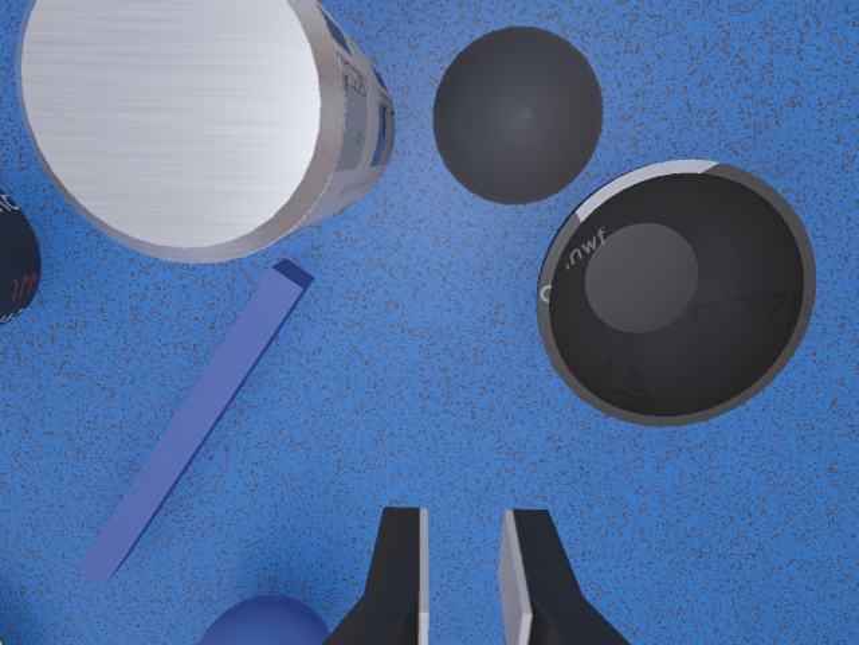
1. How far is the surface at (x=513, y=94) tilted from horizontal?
12°
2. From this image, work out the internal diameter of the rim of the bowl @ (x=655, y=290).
9 centimeters
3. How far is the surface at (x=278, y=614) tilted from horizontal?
88°
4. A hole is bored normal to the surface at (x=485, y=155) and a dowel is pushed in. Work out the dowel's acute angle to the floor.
54°
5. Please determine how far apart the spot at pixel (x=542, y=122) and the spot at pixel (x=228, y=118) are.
10 centimeters
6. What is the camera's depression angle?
74°
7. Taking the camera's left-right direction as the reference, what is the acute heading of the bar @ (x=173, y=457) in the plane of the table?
55°
